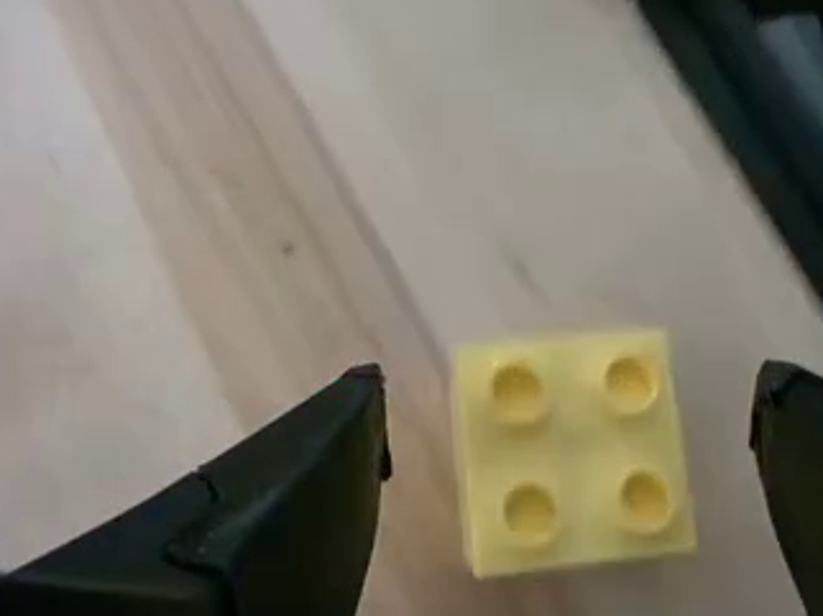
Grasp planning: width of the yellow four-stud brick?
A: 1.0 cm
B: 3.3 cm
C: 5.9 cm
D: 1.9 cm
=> B
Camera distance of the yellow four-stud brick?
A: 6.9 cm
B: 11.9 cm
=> B
